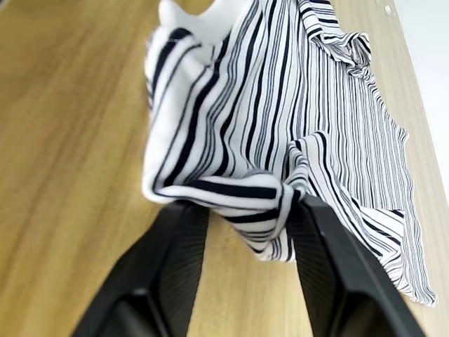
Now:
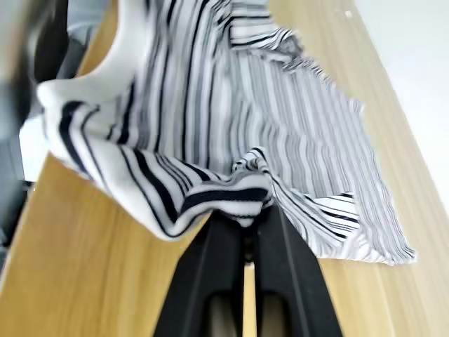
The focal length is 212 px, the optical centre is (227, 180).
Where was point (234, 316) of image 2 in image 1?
on the gripper
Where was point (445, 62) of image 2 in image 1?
out of view
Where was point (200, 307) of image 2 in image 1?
on the gripper
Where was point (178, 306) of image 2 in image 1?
on the gripper
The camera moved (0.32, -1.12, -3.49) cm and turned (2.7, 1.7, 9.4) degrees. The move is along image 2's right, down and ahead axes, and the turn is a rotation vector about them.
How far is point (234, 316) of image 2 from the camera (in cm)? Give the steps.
Same point in image 1: it moves with the camera, so can't triangulate
Depth by eye ≈ 5.8 cm
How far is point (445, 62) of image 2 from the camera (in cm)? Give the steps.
Same point in image 1: out of view, so can't triangulate
Depth by eye ≈ 54.0 cm
